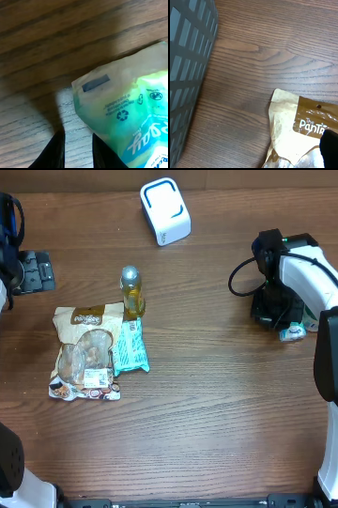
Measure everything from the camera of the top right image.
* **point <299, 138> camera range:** 241 millimeters
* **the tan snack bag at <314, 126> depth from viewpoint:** 241 millimeters
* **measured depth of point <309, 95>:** 275 millimeters
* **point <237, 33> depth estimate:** 282 millimeters
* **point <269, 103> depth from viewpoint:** 279 millimeters
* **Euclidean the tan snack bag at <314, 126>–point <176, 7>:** 237 millimeters
